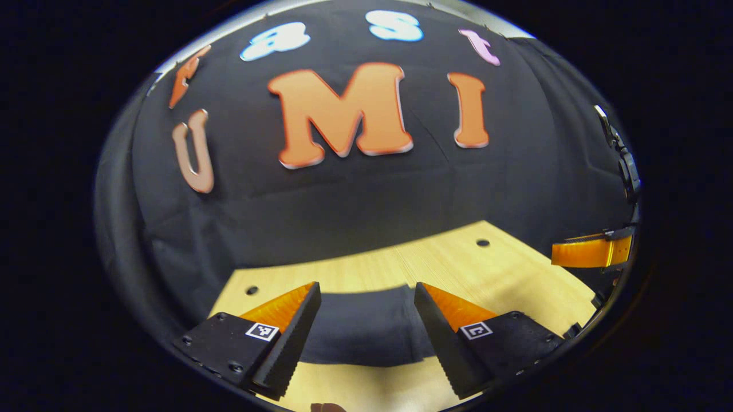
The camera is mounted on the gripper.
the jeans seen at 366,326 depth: 355mm
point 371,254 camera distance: 669mm
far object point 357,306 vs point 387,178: point 387,178
